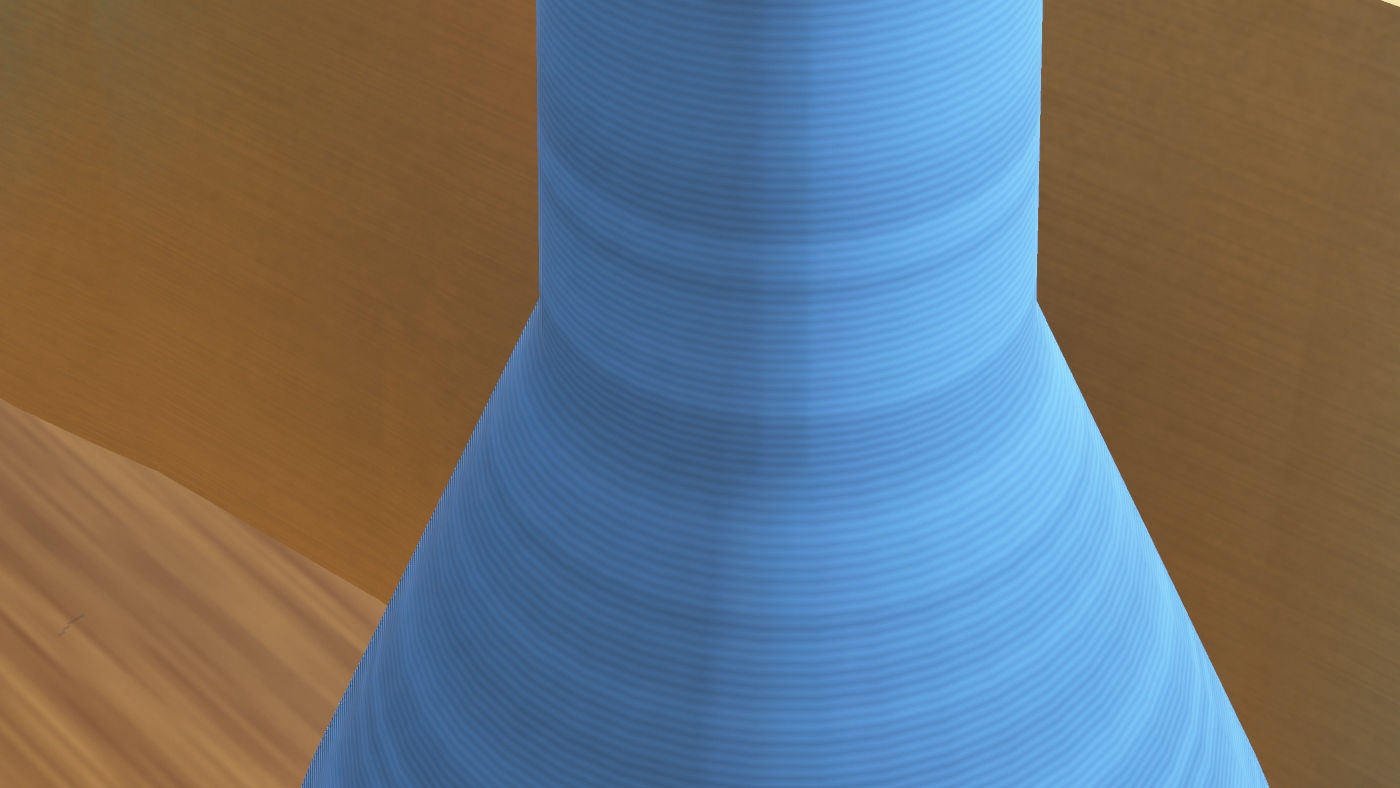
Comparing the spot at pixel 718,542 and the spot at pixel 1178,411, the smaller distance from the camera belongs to the spot at pixel 718,542.
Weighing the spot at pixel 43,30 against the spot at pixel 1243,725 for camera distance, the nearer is the spot at pixel 1243,725.
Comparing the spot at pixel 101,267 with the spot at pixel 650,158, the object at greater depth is the spot at pixel 101,267.
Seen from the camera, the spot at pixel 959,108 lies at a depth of 16.7 cm.
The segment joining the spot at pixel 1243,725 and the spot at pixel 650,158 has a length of 19.6 cm.
